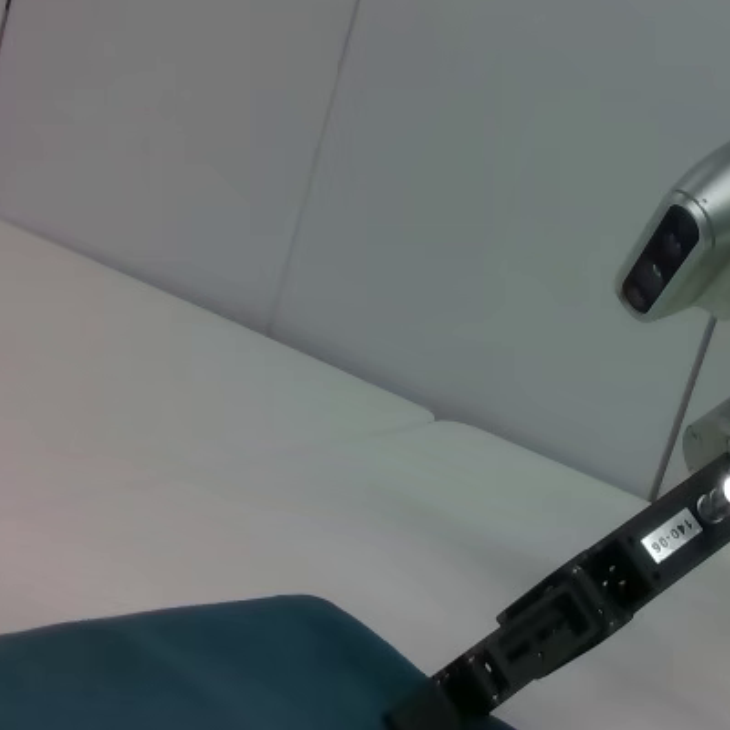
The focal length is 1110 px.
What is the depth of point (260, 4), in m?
1.017
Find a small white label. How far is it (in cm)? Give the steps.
Location: (672, 535)
Endpoints: (649, 552), (694, 520)
Span in the image = sqrt((694 - 649)**2 + (552 - 520)**2) = 55 px
Physical span ~ 2.2 cm
Depth = focal length * physical span / span in the image = 1110 * 2.2 / 55 = 44.4 cm
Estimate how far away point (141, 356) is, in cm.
83.5
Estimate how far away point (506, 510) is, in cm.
74.4
